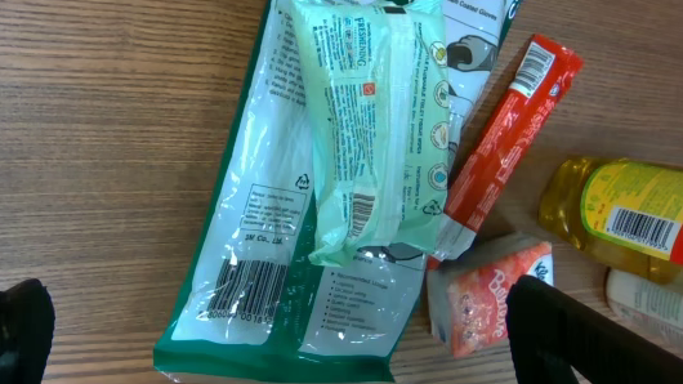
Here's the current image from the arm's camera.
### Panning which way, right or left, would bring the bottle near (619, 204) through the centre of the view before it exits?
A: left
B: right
B

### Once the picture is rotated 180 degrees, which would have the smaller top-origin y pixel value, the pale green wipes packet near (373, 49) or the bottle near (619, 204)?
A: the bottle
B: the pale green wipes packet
A

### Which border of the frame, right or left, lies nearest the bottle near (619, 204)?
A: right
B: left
A

